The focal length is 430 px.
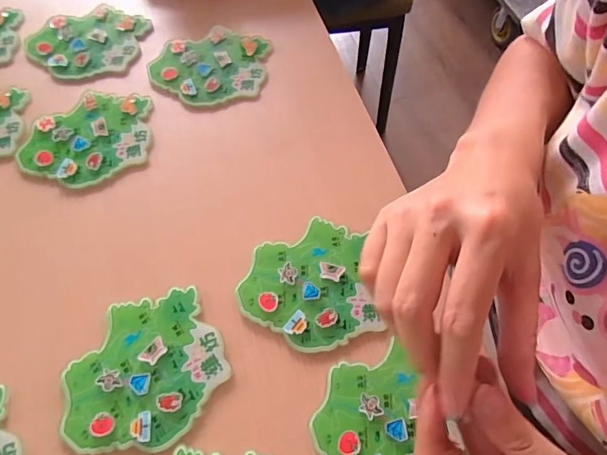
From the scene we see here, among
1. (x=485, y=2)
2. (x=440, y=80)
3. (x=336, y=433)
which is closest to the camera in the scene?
(x=336, y=433)

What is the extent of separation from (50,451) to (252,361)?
0.136 m

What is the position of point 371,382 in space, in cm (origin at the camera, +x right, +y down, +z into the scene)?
(4.6, 10.4, 29.3)

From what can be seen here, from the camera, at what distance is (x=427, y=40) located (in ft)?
4.974

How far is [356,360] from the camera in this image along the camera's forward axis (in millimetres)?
300

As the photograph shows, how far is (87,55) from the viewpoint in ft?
1.404

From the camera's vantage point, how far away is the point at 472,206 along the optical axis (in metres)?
0.194

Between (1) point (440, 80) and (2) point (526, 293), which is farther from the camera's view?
(1) point (440, 80)

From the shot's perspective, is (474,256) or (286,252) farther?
(286,252)

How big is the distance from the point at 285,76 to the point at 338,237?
0.180m

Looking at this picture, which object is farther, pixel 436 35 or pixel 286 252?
pixel 436 35

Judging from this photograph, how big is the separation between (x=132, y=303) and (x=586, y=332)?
29.6 centimetres

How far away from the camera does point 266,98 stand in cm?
41.1

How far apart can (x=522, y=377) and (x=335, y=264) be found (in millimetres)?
153

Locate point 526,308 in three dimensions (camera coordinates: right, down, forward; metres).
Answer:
(0.107, 0.039, 0.208)

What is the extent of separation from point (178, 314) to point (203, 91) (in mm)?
212

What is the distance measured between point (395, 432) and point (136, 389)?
0.557 feet

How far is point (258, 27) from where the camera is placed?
44.9cm

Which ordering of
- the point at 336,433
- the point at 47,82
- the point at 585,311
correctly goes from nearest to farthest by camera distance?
the point at 585,311, the point at 336,433, the point at 47,82

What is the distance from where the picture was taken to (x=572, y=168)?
0.256 meters

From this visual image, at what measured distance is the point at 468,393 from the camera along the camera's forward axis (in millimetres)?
188

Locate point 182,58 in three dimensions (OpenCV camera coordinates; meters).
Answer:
(-0.118, -0.165, 0.424)

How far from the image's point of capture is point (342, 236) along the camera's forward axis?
341 mm
